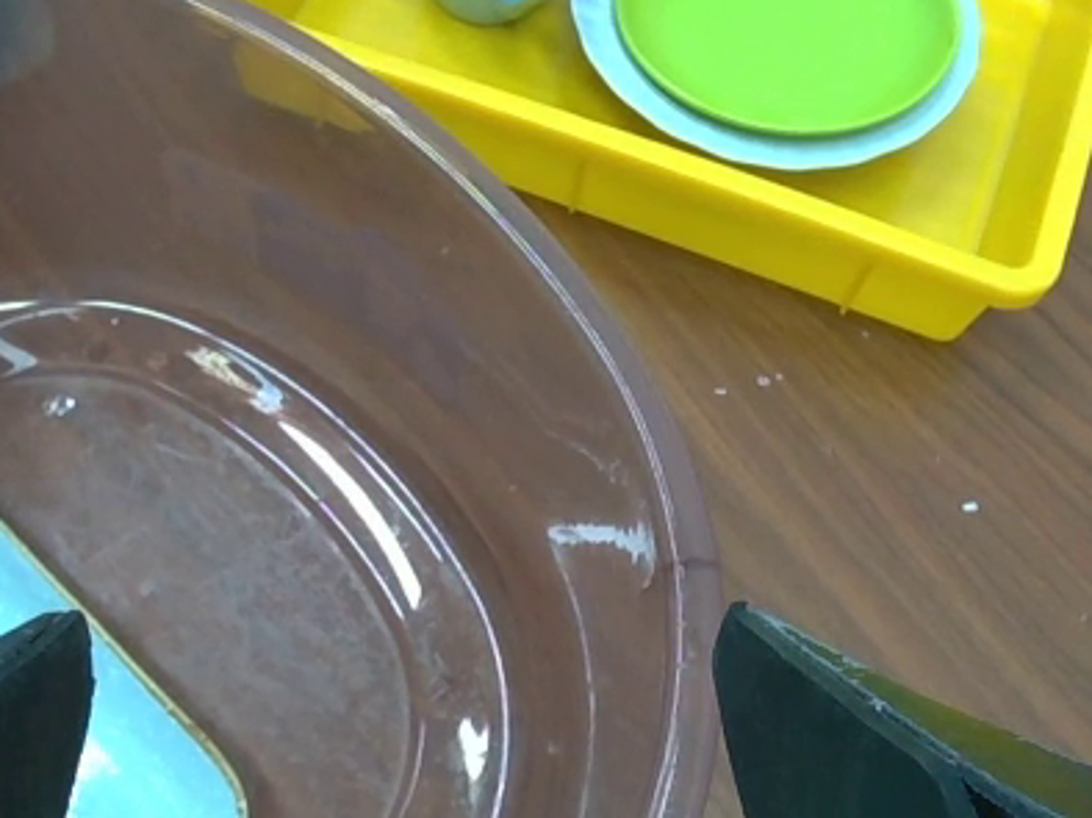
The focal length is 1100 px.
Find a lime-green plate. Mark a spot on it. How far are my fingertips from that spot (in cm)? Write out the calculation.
Where the fingertips would meet: at (399, 634), depth ≈ 14.9 cm
Lime-green plate: at (791, 9), depth ≈ 49.1 cm
Ahead = object depth - fingertip depth = 49.1 - 14.9 = 34.2 cm
Right of the fingertips ≈ 17.4 cm
Down from the fingertips ≈ -24.1 cm
Total distance = sqrt(ahead^2 + right^2 + down^2) = sqrt(34.2^2 + 17.4^2 + (-24.1)^2) = 45.3 cm
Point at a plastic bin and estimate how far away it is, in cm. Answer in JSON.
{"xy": [611, 458], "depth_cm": 28.7}
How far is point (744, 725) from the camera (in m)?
0.14
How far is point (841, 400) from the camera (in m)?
0.46
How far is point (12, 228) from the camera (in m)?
0.45
